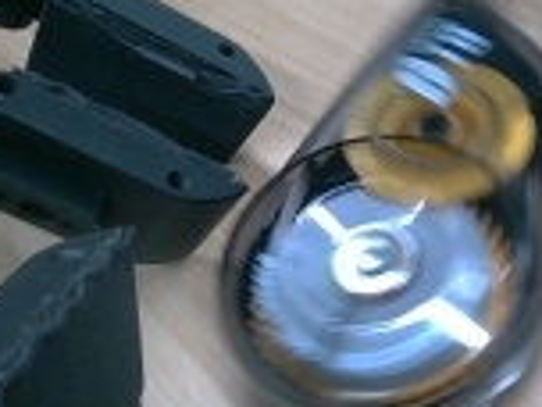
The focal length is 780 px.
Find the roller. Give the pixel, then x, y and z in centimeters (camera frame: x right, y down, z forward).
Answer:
[390, 262], at (1.8, 0.9, 11.4)

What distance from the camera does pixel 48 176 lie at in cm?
11.6

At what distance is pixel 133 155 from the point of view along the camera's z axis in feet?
0.394

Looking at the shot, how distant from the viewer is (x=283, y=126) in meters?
0.152

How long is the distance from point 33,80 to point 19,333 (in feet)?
0.196

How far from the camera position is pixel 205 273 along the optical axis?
13.8 cm

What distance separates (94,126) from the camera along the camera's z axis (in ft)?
0.389

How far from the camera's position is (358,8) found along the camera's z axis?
166 millimetres

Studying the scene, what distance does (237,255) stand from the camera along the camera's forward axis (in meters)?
0.123

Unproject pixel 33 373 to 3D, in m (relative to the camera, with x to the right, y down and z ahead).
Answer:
(-0.020, 0.014, 0.068)

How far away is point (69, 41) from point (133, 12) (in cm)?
1.2

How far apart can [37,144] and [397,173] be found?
5.3 cm

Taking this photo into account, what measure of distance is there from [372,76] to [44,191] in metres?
0.053

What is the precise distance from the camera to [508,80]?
12.0 cm

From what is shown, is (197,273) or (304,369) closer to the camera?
(304,369)

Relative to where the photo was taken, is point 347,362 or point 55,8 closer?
point 347,362

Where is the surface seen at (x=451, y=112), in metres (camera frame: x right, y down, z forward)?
(0.028, -0.014, 0.117)

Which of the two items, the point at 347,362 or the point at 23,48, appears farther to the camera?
the point at 23,48
